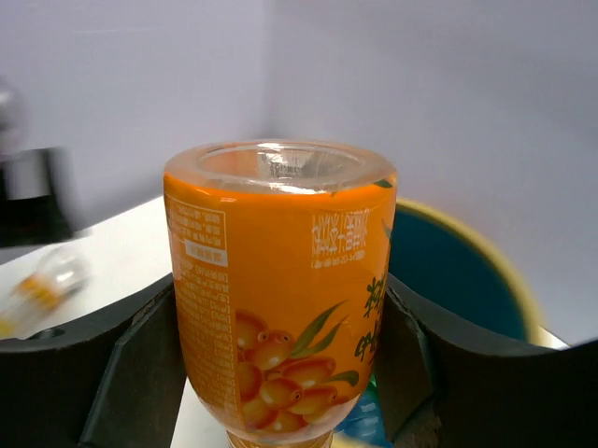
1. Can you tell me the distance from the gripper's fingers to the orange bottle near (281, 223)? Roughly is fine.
That's about 0.07 m.
